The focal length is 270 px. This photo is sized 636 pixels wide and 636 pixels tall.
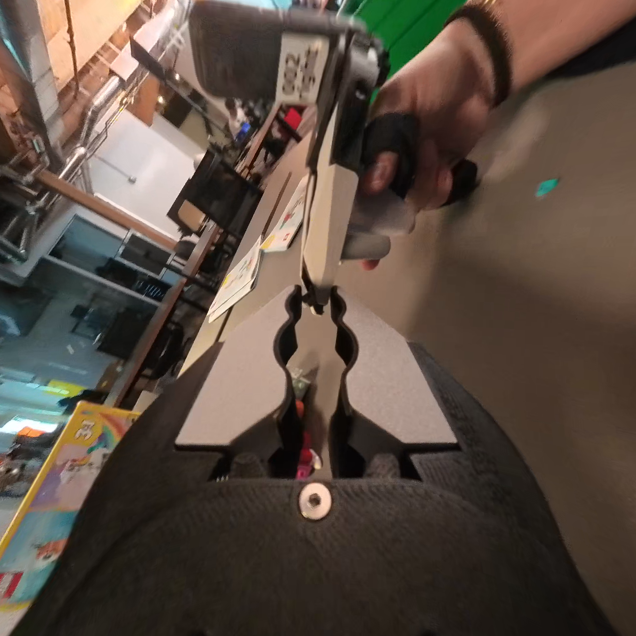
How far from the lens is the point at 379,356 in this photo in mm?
90

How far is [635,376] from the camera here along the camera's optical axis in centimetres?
10.0

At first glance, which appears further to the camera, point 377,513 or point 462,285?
point 462,285

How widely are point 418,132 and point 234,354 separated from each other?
14.3cm

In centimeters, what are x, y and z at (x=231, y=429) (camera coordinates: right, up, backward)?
(-2.2, -2.8, -6.7)

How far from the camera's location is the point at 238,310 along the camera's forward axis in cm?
48.3

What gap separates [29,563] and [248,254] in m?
0.518

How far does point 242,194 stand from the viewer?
6.994 ft

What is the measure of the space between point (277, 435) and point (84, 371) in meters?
6.501

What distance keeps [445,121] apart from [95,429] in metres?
0.461

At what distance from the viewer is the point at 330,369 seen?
0.229 meters

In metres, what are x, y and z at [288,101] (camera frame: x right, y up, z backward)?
(-0.021, 0.154, -0.191)

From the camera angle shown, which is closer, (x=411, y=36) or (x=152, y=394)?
(x=411, y=36)

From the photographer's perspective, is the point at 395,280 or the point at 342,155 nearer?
the point at 342,155

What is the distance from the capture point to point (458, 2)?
271mm

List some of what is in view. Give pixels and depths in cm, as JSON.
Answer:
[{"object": "colourful lego box", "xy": [39, 500], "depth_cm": 28.4}]

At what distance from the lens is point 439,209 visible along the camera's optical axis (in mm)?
215

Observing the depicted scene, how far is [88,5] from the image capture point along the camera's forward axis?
160.69 inches
